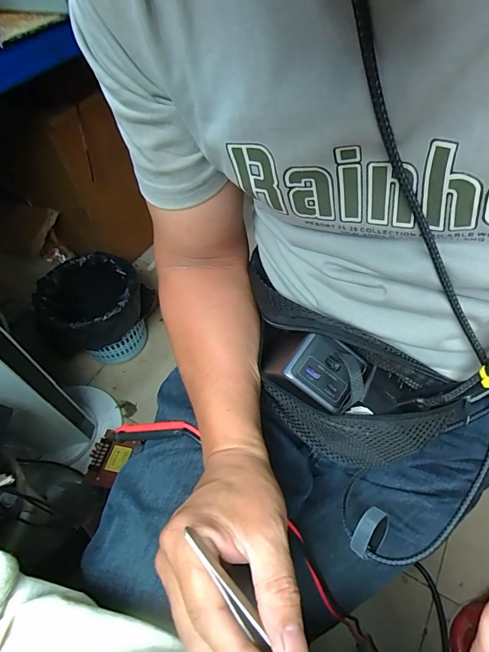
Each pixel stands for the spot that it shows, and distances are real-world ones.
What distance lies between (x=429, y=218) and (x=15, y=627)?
0.32 metres

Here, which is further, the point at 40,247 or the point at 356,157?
the point at 40,247

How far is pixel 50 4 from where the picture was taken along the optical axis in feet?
2.46

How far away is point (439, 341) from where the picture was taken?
25.4 cm

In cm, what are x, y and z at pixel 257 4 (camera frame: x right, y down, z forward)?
(0.6, -14.1, 17.6)

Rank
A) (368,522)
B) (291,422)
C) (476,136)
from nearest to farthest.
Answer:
1. (476,136)
2. (368,522)
3. (291,422)

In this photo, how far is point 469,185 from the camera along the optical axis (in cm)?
17.6

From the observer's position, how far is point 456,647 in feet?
2.10

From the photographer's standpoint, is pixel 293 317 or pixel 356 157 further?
pixel 293 317

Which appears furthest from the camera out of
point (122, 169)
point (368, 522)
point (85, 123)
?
point (122, 169)

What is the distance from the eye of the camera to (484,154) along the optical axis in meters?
0.16

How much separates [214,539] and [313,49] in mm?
249

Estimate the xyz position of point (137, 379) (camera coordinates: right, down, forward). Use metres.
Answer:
(-0.294, 0.153, 1.065)

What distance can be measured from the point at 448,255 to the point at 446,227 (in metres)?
0.02

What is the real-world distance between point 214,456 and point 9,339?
54.2 centimetres

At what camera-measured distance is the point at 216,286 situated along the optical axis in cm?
35.6

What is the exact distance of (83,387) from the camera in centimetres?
100.9

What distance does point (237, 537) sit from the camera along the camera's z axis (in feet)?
0.70

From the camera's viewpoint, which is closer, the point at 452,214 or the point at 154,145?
the point at 452,214

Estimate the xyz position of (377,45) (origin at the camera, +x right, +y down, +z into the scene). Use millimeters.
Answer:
(54, -112, 155)

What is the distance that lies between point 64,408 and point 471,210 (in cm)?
87.1

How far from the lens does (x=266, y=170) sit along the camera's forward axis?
0.23m

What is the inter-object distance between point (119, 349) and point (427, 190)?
953 mm
